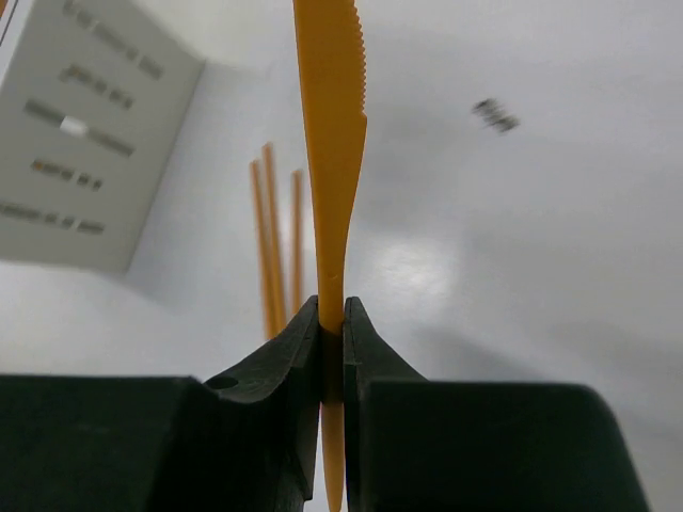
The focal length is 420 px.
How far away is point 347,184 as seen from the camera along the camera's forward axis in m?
0.091

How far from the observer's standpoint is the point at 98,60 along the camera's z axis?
0.268 meters

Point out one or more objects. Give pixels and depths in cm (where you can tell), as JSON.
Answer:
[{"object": "white container", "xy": [86, 149], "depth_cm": 29.4}, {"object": "orange serrated knife", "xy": [333, 160]}]

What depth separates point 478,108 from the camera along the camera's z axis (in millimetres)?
274

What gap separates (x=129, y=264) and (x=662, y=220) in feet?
1.231

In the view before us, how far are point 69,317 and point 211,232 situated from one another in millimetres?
154

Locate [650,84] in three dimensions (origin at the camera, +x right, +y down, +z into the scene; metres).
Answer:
(0.177, -0.100, 0.245)

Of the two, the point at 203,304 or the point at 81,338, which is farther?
the point at 81,338

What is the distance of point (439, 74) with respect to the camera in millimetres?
285

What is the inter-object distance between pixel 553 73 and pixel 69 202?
34.2cm

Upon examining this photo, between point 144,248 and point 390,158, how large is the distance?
0.693ft

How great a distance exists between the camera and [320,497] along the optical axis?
0.102 metres

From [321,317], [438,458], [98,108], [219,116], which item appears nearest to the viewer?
[438,458]

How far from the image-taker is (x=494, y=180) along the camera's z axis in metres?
0.265

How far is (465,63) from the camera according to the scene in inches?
11.05

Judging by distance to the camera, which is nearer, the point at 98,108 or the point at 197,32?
the point at 98,108

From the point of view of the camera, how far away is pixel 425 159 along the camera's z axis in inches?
11.02

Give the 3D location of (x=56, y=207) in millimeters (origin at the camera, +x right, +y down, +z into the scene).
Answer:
(-208, -32, 291)
